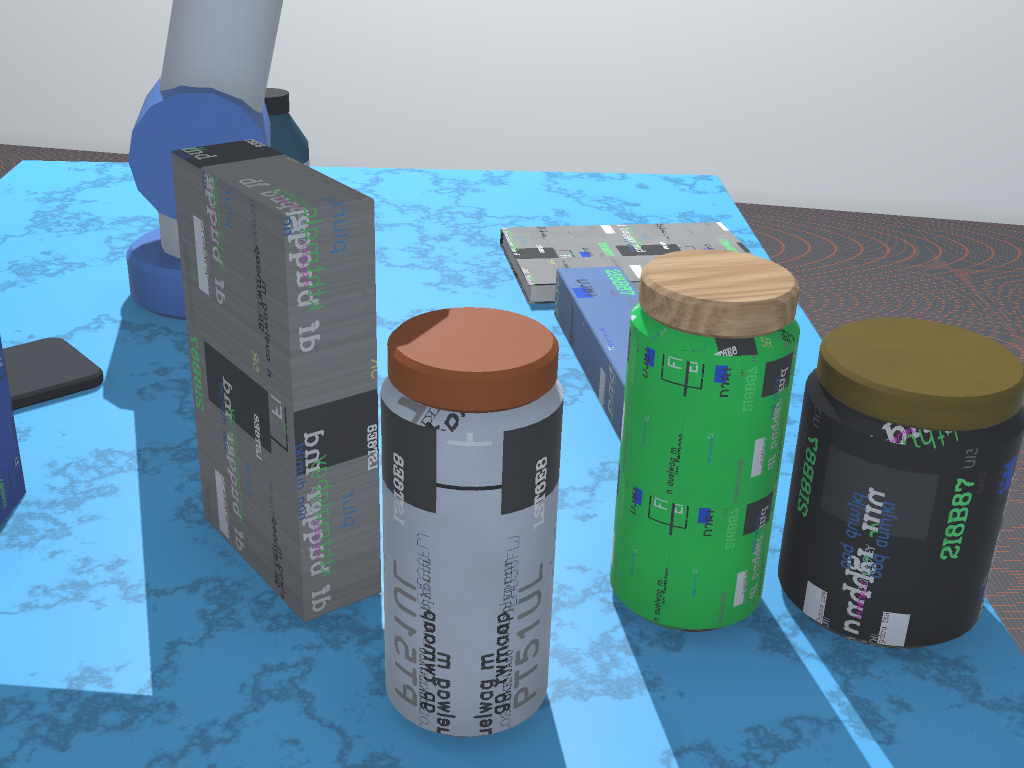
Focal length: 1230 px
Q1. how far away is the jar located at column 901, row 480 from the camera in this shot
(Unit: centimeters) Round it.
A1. About 48 centimetres.

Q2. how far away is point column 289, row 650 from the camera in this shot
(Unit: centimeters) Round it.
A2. About 51 centimetres.

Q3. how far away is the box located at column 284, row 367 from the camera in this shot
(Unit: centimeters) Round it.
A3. About 48 centimetres.

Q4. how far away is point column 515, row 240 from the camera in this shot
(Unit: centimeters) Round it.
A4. About 93 centimetres.

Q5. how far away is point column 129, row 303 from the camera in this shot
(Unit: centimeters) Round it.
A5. About 83 centimetres.

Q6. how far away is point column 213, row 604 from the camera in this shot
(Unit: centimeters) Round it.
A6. About 53 centimetres.

